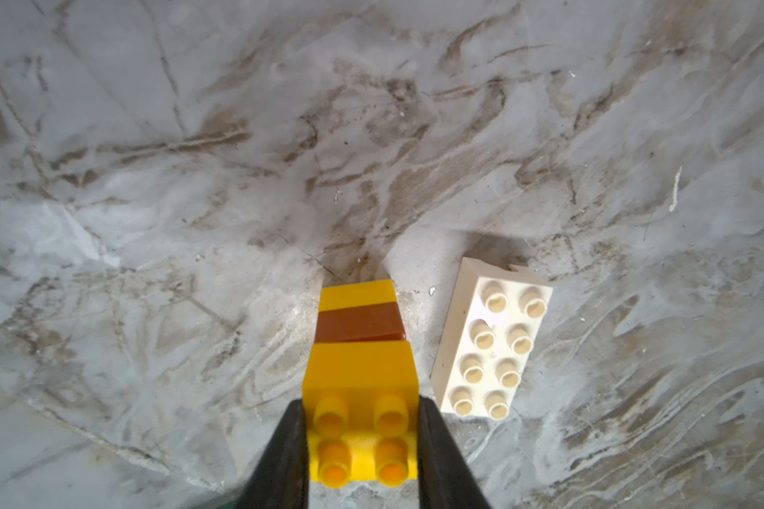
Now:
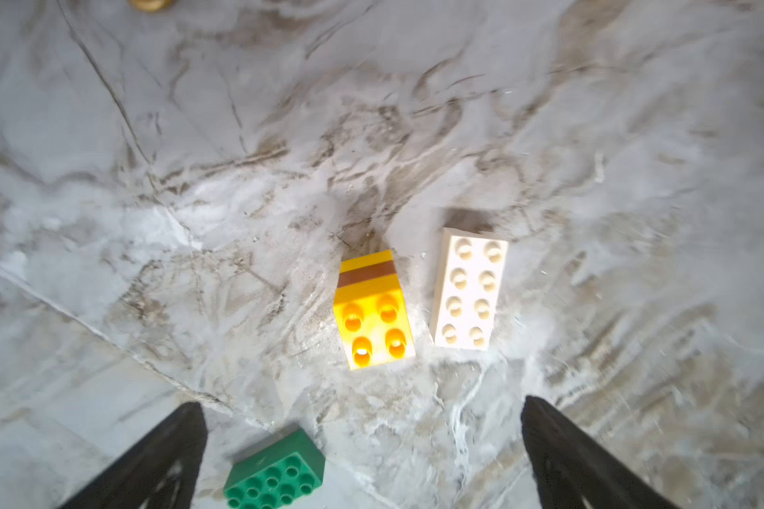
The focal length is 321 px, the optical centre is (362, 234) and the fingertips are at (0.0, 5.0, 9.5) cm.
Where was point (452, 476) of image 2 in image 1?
out of view
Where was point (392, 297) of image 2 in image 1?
[397, 394]
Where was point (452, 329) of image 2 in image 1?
[465, 394]
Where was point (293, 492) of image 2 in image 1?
out of view
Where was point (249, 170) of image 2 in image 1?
[189, 159]
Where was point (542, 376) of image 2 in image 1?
[560, 437]
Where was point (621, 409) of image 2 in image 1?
[644, 473]
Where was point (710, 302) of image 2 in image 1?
out of view
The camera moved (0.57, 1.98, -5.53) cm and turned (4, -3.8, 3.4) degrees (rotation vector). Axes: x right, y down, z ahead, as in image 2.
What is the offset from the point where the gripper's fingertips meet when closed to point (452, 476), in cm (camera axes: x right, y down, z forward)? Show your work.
Match in image 1: out of view, so can't triangulate
Depth by eye ~ 23.8 cm
Right of the camera ~ 6.6 cm
Down from the camera ~ 16.8 cm
From the fingertips = (right, down, depth) - fingertips = (6.6, 16.8, 23.8) - (0.0, 5.0, 9.5) = (6.6, 11.8, 14.3) cm
If I closed now, would that point be between the fingertips? no
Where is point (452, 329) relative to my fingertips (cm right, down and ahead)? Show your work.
Match in image 1: (465, 394)
Lens distortion: small
With the camera's turn undone = (465, 394) rotated by (-4, 3.8, -3.4) degrees = (504, 420)
Shift in y = 420 - 329 = 91 px
Pixels from centre = 420 - 234 = 186 px
Depth = (focal length * move down - pixels from centre * move ahead) / shift = (321 * 1.98 - 186 * (-5.53)) / 91 = (635.58 - (-1028.58)) / 91 = 1664.16 / 91 = 18.3 cm
Right of the camera ~ 5.1 cm
Down from the camera ~ 5.1 cm
From the fingertips = (right, down, depth) - fingertips = (5.1, 5.1, 18.3) - (0.0, 5.0, 9.5) = (5.1, 0.1, 8.8) cm
If I closed now, would that point be between the fingertips? no
